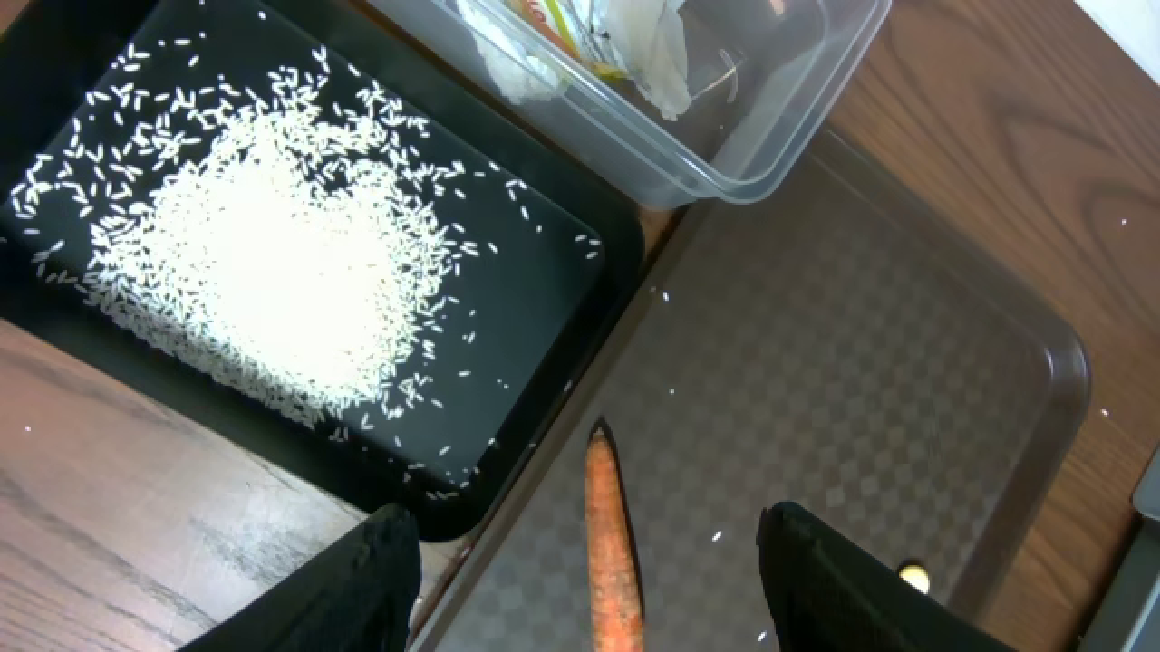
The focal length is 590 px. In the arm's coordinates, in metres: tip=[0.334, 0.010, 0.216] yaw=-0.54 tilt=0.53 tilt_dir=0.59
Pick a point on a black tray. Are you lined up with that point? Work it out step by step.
Black tray: pixel (546, 292)
Where the gripper would land: (478, 396)
Gap right in the image ≈ 0.035 m
Gap up in the image ≈ 0.056 m
Image right, in the arm's axes = (cos(yaw), sin(yaw)) = (cos(-0.54), sin(-0.54)) = (0.858, -0.514)
Image up, in the arm's axes = (-sin(yaw), cos(yaw)) = (0.514, 0.858)
Move = gap right × image right + gap up × image up = 0.035 × (0.858, -0.514) + 0.056 × (0.514, 0.858) = (0.059, 0.030) m
Goal = tip + move = (0.334, 0.010) + (0.059, 0.030) = (0.393, 0.040) m
Distance to move = √(0.059² + 0.030²) = 0.066 m
Lined up (within 0.02 m)? 0.066 ≥ 0.02, so no
